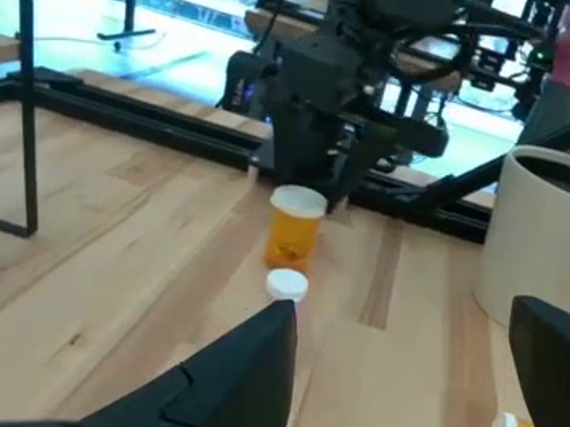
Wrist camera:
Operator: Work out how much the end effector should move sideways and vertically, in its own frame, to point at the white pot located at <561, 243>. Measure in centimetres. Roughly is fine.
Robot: Right by 15 cm / down by 9 cm
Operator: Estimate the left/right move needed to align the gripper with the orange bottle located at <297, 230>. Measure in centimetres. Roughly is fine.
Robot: Left by 6 cm
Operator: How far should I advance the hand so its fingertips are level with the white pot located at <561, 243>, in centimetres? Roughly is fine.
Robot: 29 cm
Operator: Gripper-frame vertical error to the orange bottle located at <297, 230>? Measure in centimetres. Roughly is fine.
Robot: Down by 9 cm
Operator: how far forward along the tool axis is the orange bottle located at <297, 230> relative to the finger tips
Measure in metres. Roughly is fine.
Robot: 0.30 m
